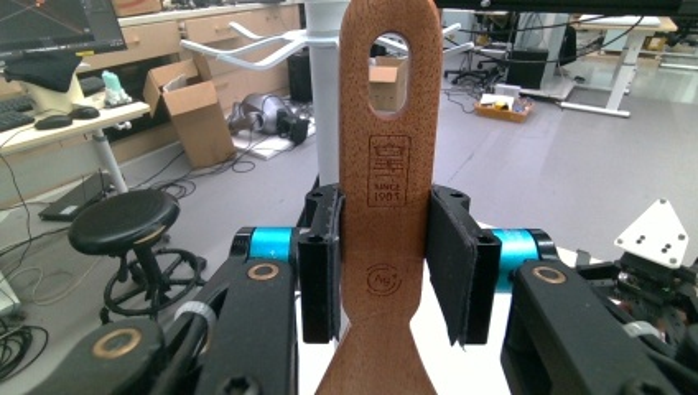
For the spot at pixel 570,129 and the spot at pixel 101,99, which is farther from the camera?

The spot at pixel 570,129

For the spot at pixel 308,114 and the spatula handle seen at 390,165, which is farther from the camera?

The spot at pixel 308,114

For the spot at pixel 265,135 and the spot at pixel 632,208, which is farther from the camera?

The spot at pixel 265,135

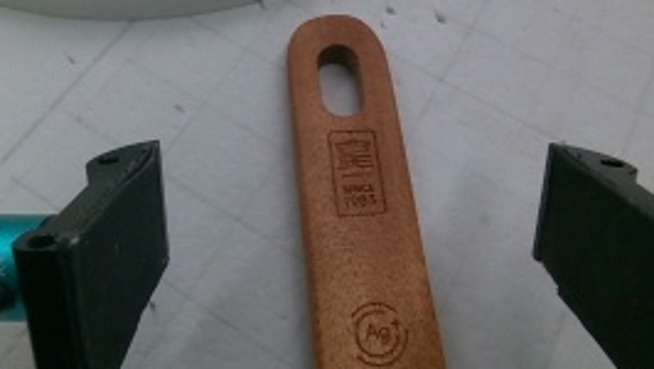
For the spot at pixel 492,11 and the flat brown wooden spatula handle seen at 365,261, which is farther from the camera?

The spot at pixel 492,11

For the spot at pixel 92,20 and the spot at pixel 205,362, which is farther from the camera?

The spot at pixel 92,20

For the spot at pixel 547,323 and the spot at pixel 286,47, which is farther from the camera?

The spot at pixel 286,47

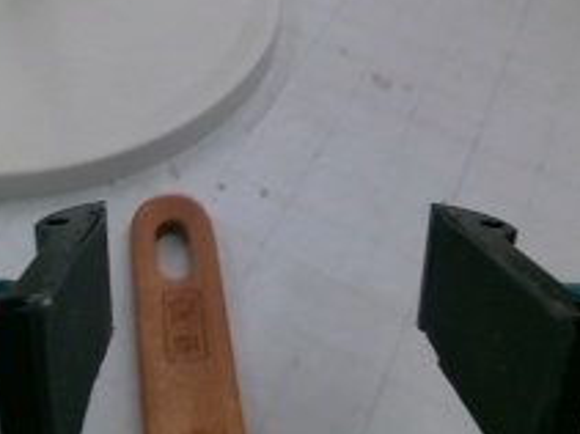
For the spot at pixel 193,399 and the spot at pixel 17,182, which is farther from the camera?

The spot at pixel 17,182

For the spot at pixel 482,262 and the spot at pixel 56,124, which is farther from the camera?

The spot at pixel 56,124

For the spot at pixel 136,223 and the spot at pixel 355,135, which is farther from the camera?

The spot at pixel 355,135

